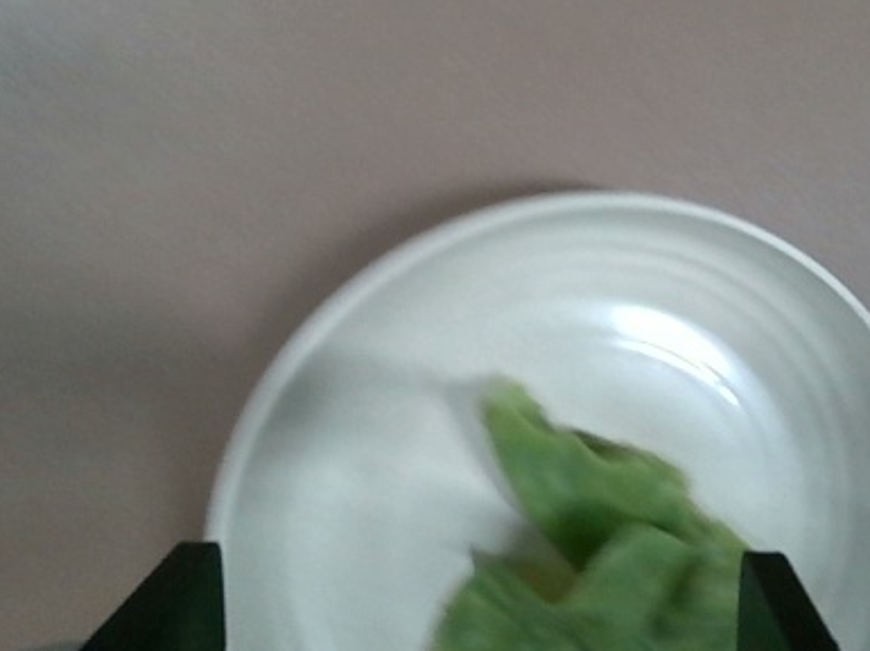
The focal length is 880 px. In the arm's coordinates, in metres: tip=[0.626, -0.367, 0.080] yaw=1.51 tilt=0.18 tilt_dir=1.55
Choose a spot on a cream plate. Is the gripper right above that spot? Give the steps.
Cream plate: pixel (663, 324)
Spot straight below the gripper: (451, 469)
Offset right in the picture ≈ 0.059 m
Offset up in the picture ≈ 0.038 m
Picture right, in the arm's axes = (cos(yaw), sin(yaw)) = (cos(1.51), sin(1.51)) = (0.061, 0.998)
Picture up, in the arm's axes = (-sin(yaw), cos(yaw)) = (-0.998, 0.061)
Move = offset right · picture right + offset up · picture up = 0.059 · (0.061, 0.998) + 0.038 · (-0.998, 0.061) = (-0.034, 0.061) m
Target = tip + move = (0.626, -0.367) + (-0.034, 0.061) = (0.592, -0.306) m
Distance to move = √((-0.034)² + 0.061²) = 0.070 m
Lined up (within 0.02 m)? 0.070 ≥ 0.02, so no
